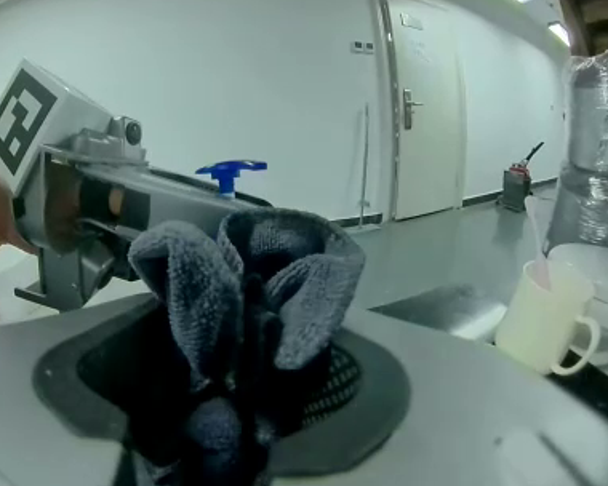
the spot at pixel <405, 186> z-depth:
221.6 centimetres
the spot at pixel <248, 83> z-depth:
143.0 centimetres
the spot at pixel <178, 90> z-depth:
126.7 centimetres
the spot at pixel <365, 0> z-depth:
148.1 centimetres
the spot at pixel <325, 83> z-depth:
163.3 centimetres
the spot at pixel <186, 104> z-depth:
132.8 centimetres
